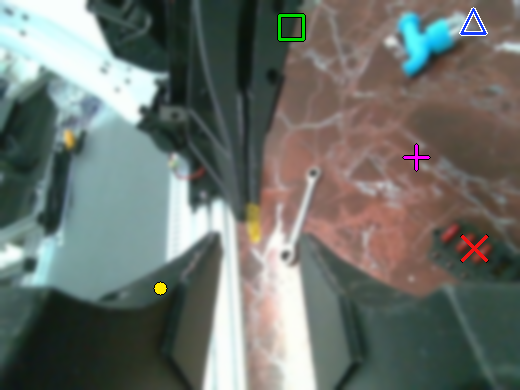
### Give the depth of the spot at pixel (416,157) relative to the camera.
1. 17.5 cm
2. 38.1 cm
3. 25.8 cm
2

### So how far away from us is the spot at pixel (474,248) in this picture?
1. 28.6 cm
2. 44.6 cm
1

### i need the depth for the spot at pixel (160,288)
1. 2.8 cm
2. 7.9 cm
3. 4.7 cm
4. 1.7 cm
2

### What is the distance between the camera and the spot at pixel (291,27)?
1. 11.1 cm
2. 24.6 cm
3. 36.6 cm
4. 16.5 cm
4

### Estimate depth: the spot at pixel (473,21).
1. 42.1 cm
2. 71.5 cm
1

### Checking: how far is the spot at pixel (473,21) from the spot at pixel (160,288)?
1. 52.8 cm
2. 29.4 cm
1

